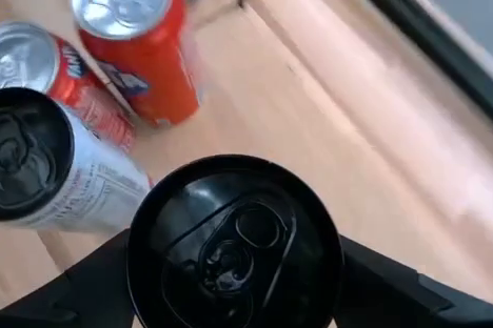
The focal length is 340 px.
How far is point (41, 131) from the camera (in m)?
0.14
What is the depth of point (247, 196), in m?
0.09
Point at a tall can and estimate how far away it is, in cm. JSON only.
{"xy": [19, 57], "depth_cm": 18.0}
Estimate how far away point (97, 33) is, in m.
0.18
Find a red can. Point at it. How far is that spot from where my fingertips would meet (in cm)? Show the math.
Where the fingertips would meet: pixel (238, 244), depth ≈ 10.9 cm
Red can: pixel (136, 33), depth ≈ 17.7 cm
Ahead = object depth − fingertip depth = 17.7 − 10.9 = 6.8 cm
Right of the fingertips ≈ -4.6 cm
Down from the fingertips ≈ -9.8 cm
Total distance = √(ahead² + right² + down²) = √(6.8² + (-4.6)² + (-9.8)²) = 12.8 cm
